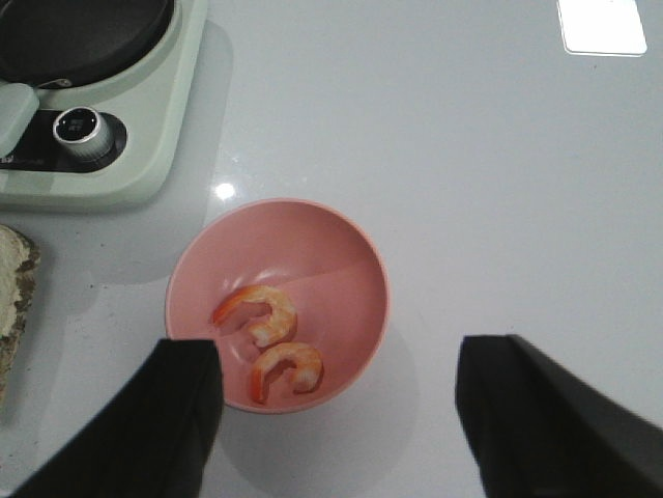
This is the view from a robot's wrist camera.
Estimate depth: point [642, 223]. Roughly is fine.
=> Approx. 38 cm
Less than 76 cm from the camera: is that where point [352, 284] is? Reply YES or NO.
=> YES
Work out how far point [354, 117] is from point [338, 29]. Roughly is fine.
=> Approx. 10 cm
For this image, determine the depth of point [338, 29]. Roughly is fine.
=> Approx. 48 cm
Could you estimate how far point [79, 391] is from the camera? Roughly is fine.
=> Approx. 34 cm
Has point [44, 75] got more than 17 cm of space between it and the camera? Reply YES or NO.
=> YES
